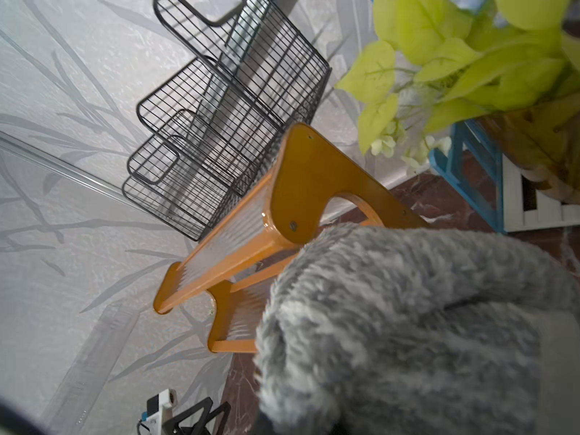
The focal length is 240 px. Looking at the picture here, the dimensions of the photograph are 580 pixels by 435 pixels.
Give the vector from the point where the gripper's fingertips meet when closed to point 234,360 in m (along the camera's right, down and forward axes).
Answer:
(-0.180, 0.375, 0.692)

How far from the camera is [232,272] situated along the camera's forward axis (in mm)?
242

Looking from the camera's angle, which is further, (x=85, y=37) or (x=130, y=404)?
(x=130, y=404)

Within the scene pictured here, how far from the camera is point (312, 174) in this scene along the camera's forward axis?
0.647 ft

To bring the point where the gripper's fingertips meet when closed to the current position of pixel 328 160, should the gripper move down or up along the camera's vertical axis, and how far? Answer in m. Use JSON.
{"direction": "up", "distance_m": 0.098}

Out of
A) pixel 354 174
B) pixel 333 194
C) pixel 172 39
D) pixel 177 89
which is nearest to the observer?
pixel 333 194

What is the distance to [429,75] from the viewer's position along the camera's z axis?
0.165 metres

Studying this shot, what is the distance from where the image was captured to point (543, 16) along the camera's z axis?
0.131 metres

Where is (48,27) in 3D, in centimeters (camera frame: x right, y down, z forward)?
(-42.7, -31.4, 45.0)

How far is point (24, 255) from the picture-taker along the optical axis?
0.674 metres

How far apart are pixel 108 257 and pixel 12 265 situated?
196mm

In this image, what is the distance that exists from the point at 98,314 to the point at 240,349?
540mm

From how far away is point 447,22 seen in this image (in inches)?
6.95

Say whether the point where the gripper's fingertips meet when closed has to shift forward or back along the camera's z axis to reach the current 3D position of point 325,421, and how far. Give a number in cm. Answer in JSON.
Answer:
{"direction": "back", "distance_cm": 3.7}

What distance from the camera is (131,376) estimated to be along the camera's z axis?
2.358 feet

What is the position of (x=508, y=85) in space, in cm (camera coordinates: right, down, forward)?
(16.3, -9.2, 17.6)

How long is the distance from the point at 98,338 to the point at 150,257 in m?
0.246

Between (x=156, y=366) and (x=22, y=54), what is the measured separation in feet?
2.546

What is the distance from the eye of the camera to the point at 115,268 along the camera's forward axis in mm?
778

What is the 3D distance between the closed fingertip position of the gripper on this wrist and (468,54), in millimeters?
188

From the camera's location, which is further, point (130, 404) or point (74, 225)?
point (74, 225)

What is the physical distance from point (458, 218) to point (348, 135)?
0.844 ft

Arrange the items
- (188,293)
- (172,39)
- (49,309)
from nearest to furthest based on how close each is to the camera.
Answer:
(188,293) < (172,39) < (49,309)

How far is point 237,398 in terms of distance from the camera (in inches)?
26.62

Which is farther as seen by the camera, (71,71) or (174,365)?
(174,365)

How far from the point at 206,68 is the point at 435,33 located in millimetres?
378

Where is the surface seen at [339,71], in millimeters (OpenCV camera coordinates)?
(85, -232, 415)
